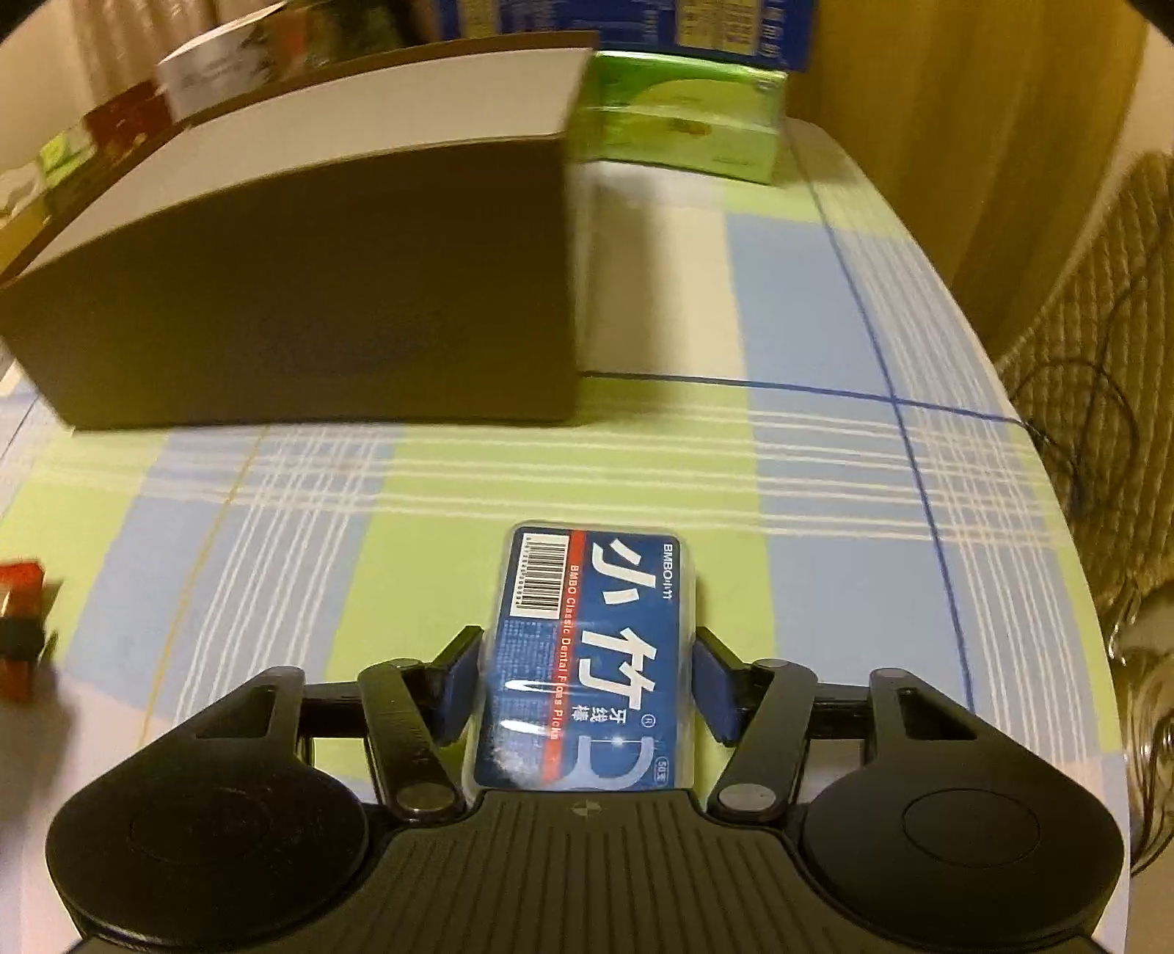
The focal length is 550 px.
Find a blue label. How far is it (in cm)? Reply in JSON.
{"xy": [585, 700], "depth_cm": 11.6}
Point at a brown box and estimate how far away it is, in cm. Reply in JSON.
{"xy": [356, 243], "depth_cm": 14.8}
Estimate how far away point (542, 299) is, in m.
0.17
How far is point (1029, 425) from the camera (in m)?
0.54
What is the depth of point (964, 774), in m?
0.05
